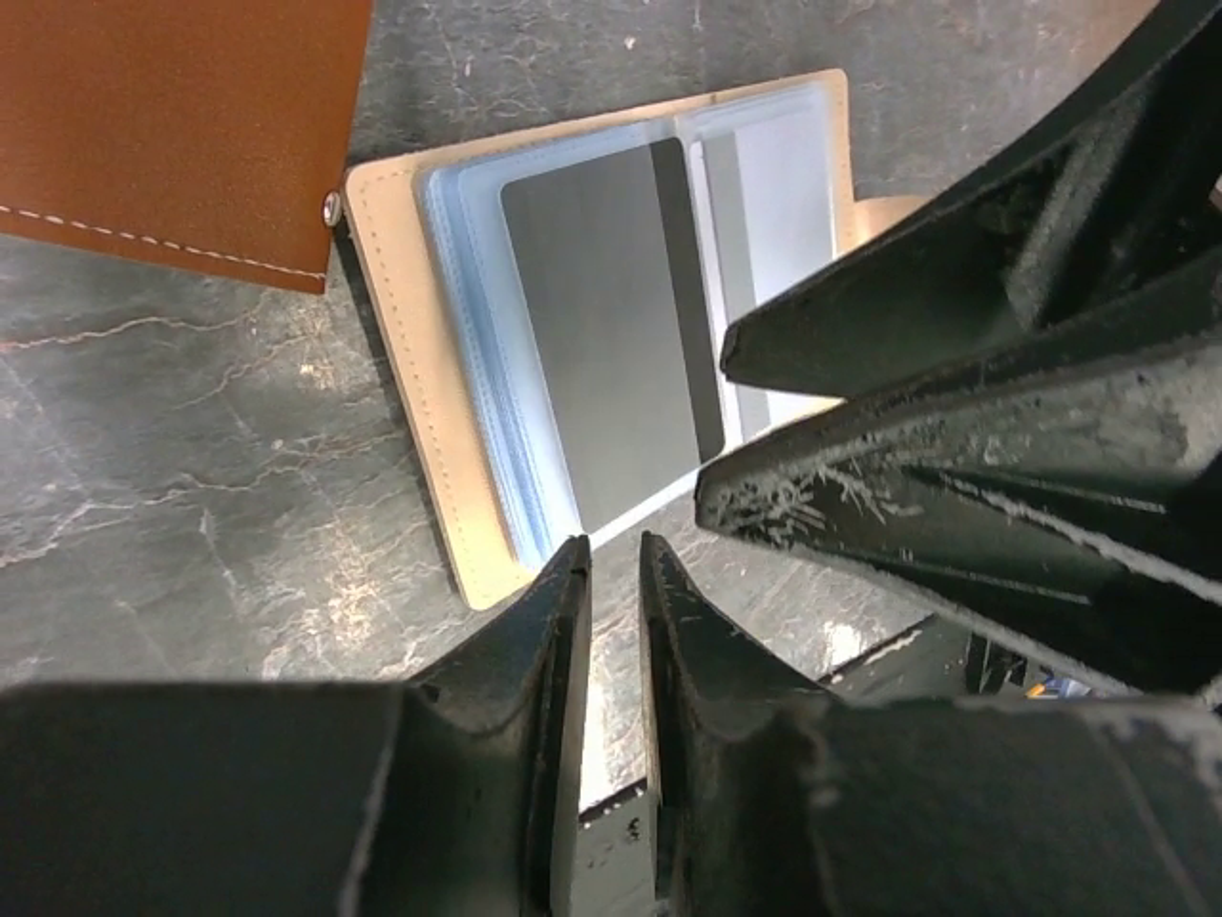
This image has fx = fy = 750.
Viewed upside down, would the brown wallet look lower in the photo than the grey credit card at <594, 344>?
yes
If the items were listed from top to bottom as they appear in the image, would the brown wallet come after the grey credit card at <594, 344>?
no
Should the camera swing right or left to bring the brown wallet toward the centre of the view?
left
If the photo is rotated 180 degrees, on which side of the grey credit card at <594, 344> does the brown wallet appear, left or right?
right
For a time-of-flight sensor at the lens, would the brown wallet or the grey credit card at <594, 344> return its echo later? Answer the brown wallet or the grey credit card at <594, 344>.
the grey credit card
